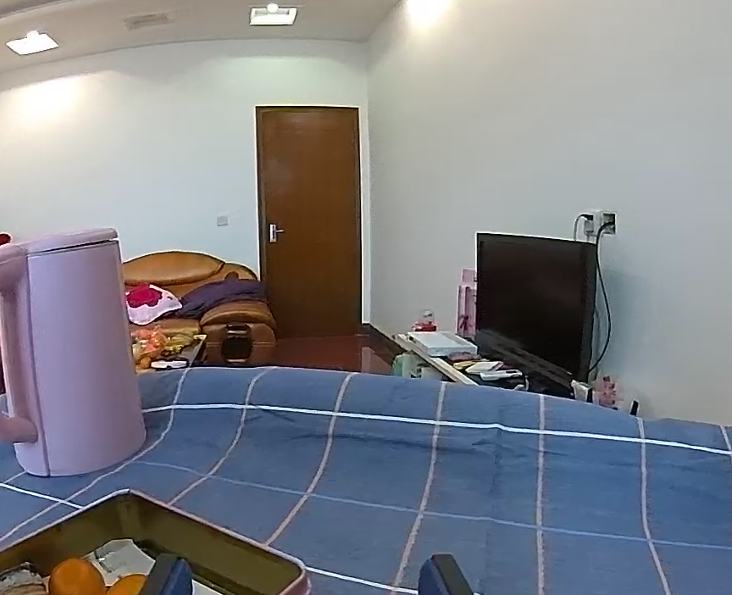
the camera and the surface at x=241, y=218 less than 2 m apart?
no
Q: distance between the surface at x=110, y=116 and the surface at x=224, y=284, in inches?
75.2 in or so.
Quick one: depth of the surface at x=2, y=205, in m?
The surface at x=2, y=205 sits about 3.681 m away.
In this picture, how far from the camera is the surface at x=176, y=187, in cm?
Maybe 408.8 cm.
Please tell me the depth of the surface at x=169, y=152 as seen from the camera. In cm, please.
405.1 cm or so.
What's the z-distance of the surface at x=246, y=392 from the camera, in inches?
18.9 in.
